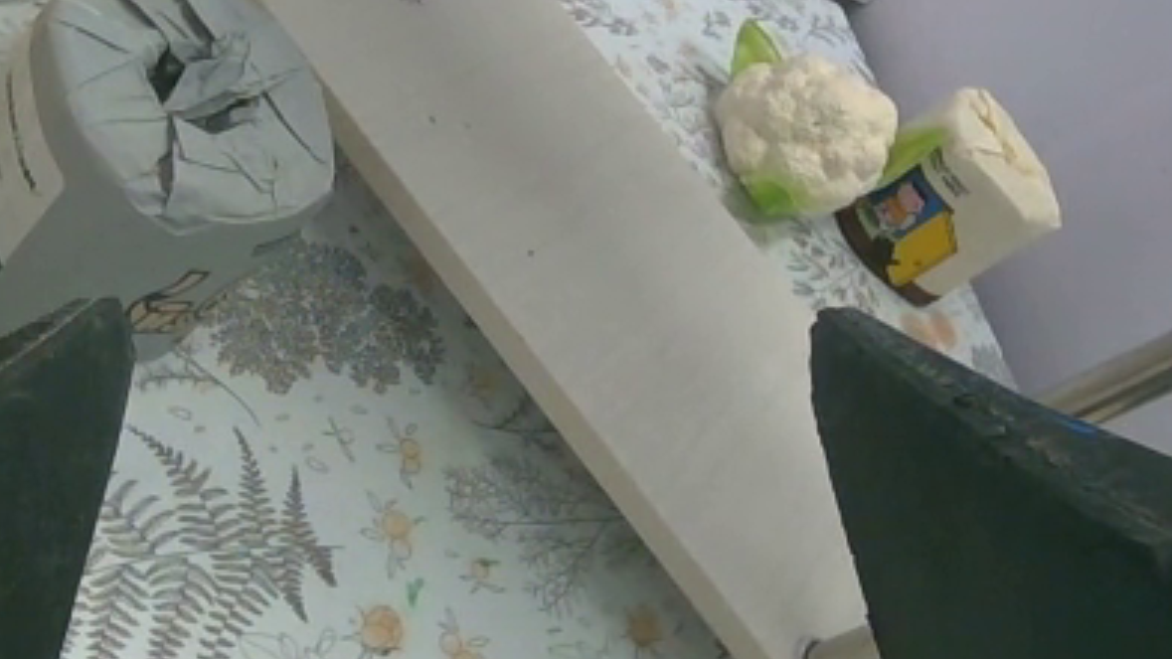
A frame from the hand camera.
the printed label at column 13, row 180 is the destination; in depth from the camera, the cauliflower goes closer
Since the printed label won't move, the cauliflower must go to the left in the image to meet it.
